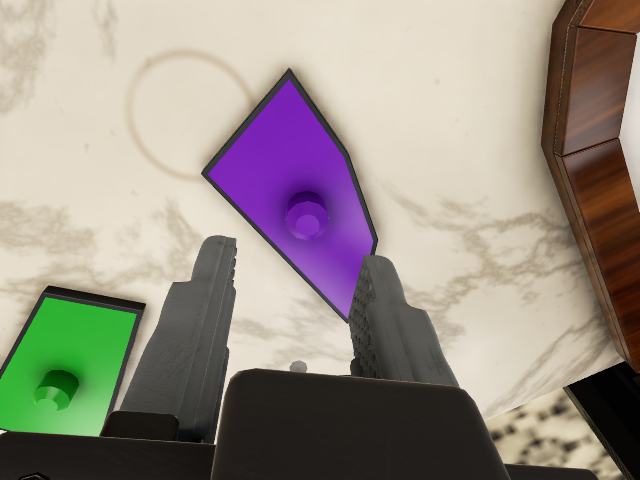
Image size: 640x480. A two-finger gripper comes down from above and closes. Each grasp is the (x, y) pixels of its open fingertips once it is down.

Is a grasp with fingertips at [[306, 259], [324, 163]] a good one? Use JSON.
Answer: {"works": true}

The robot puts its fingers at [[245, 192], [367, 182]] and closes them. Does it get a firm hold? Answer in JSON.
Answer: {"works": false, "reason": "slips"}

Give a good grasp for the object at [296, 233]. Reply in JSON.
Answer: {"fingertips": [[266, 215], [348, 209]]}

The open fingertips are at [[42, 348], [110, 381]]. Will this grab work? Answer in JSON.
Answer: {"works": false, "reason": "misses"}

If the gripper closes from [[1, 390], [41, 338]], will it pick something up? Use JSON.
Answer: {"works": false, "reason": "misses"}

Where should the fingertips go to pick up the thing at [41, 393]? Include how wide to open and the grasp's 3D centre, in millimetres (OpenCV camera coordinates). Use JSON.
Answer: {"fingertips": [[8, 359], [107, 408]], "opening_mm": 67, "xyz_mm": [-164, 92, 284]}

